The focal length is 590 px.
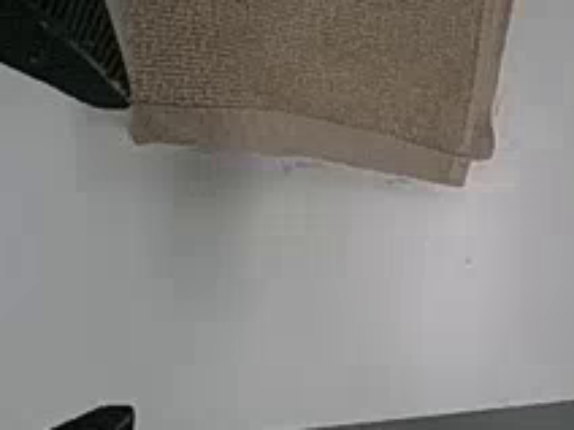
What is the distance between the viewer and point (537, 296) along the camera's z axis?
328 mm

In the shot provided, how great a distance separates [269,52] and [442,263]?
13.9 cm

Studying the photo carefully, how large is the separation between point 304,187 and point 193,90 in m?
0.065

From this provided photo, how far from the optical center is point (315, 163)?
10.49 inches

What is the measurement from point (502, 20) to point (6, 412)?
11.02 inches

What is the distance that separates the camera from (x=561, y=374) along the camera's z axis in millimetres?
353

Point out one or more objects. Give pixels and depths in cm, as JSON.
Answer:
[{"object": "towel", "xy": [326, 41], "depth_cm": 25.2}]

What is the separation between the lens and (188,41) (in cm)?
23.3

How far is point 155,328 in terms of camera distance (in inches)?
10.50

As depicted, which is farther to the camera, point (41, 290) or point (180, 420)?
point (180, 420)

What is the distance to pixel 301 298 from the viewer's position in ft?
0.931

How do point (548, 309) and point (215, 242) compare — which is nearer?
point (215, 242)

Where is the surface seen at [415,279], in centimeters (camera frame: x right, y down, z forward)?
(6.7, 3.4, 30.0)

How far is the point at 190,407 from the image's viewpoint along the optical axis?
28.3cm

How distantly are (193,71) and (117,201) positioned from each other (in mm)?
60

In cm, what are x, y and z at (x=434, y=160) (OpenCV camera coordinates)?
(6.9, -2.5, 27.0)

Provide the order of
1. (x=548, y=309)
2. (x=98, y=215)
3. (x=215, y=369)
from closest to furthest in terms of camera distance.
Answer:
1. (x=98, y=215)
2. (x=215, y=369)
3. (x=548, y=309)

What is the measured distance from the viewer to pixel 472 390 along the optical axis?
0.334m
